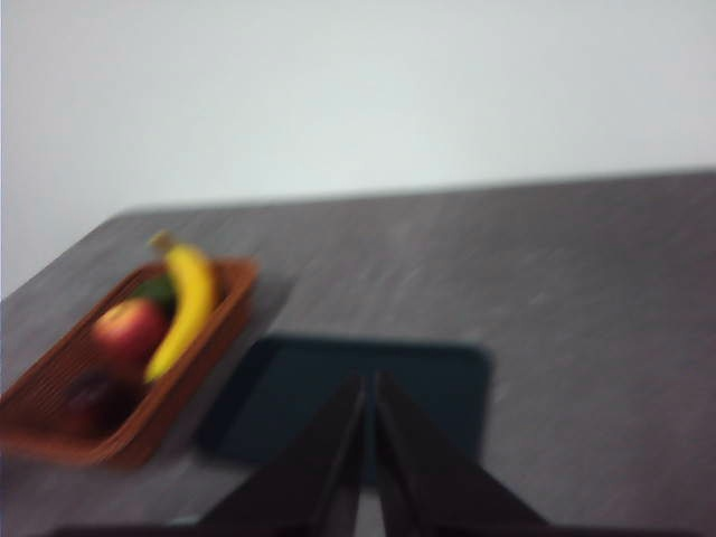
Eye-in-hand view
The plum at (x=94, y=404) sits 50.1 cm from the camera.
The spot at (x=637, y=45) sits 61.1 cm from the camera.
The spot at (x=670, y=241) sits 56.9 cm from the camera.
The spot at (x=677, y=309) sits 48.7 cm from the camera.
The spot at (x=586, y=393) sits 43.5 cm from the camera.
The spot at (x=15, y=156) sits 101.7 cm from the camera.
